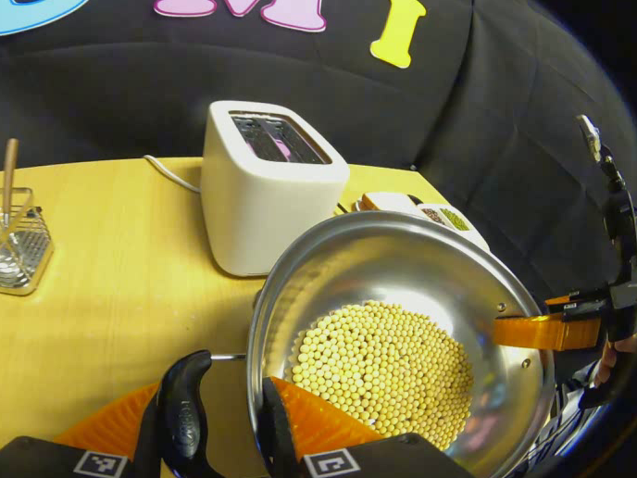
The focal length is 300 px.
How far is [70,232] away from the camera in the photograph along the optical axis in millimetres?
293

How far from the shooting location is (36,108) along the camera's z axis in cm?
32.0

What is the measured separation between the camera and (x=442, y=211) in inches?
23.01

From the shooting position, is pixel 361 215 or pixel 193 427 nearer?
pixel 193 427

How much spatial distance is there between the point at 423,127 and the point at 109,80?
2.970 feet

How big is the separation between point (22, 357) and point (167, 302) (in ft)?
0.59

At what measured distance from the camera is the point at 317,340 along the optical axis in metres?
0.20

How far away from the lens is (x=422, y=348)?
9.23 inches

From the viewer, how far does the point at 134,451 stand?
5.5 cm

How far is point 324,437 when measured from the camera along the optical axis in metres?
0.08

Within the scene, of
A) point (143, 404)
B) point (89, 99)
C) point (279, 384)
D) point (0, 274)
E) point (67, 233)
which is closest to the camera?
point (143, 404)

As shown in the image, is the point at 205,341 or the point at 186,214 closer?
the point at 205,341

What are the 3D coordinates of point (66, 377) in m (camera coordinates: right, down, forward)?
(-0.222, 0.154, 0.173)

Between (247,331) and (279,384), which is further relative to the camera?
(247,331)

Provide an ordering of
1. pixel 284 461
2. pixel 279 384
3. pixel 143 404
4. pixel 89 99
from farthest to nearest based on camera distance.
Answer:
pixel 89 99, pixel 279 384, pixel 143 404, pixel 284 461

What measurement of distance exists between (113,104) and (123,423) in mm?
612

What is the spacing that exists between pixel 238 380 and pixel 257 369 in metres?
0.16

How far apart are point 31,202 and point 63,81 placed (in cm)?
35.4

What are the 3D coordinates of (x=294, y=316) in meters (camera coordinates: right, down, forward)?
(-0.014, 0.059, 0.197)

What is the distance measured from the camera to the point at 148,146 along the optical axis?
53.3 cm

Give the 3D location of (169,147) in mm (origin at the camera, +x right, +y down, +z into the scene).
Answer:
(-311, -235, 562)

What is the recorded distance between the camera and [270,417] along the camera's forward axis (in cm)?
9.8

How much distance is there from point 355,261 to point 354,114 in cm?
63.4
